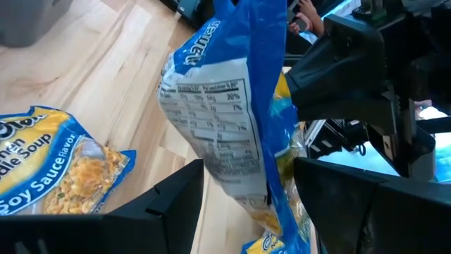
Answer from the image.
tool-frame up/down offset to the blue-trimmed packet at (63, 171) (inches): 1.8 down
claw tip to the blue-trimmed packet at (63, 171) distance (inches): 7.0
